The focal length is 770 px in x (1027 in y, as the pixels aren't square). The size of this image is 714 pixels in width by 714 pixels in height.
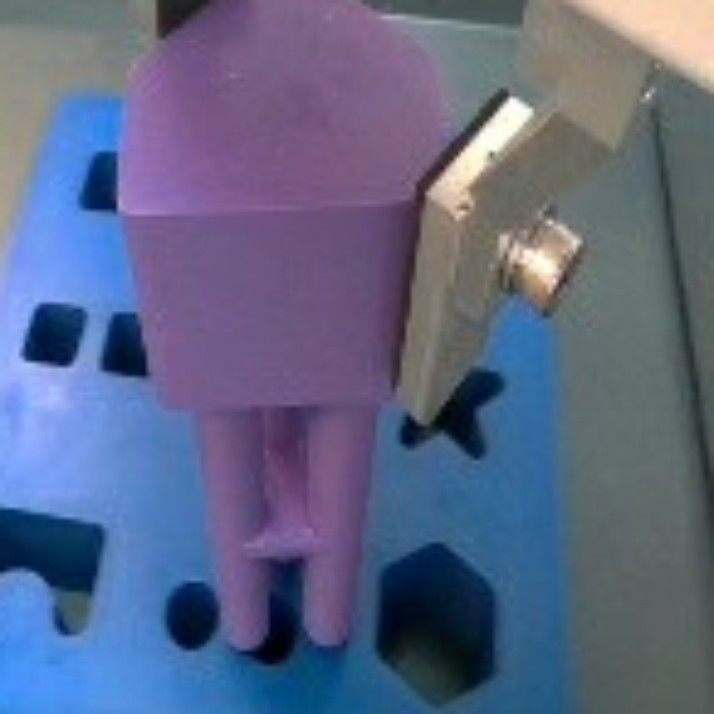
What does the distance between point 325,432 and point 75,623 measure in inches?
6.56

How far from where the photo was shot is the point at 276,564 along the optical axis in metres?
0.257

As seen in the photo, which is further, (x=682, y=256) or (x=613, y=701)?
(x=682, y=256)

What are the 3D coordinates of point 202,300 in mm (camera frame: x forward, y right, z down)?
(129, -26, -7)

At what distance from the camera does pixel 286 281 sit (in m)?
0.127

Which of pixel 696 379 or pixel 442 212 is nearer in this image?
pixel 442 212

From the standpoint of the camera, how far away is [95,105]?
0.361 m

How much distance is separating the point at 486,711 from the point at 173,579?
10.6cm

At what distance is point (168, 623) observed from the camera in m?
0.249

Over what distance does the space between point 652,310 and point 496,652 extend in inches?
7.40

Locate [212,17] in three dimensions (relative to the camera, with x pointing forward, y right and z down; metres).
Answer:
(0.140, -0.027, -0.047)

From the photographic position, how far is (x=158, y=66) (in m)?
0.134

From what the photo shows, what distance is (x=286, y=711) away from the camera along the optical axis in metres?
0.233

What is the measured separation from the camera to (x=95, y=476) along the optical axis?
0.872ft

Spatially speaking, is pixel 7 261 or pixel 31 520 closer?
pixel 31 520

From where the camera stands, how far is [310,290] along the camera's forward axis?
12.9 cm

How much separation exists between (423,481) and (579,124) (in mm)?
181

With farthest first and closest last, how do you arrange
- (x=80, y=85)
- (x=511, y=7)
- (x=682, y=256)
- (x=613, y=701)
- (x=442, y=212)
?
(x=511, y=7)
(x=80, y=85)
(x=682, y=256)
(x=613, y=701)
(x=442, y=212)

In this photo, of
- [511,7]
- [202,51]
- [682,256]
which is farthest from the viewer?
[511,7]

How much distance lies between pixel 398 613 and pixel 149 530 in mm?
97

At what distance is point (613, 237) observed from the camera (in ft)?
1.334

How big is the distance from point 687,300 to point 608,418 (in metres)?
0.066

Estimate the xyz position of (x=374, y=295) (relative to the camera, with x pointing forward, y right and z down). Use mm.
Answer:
(131, 3, -8)
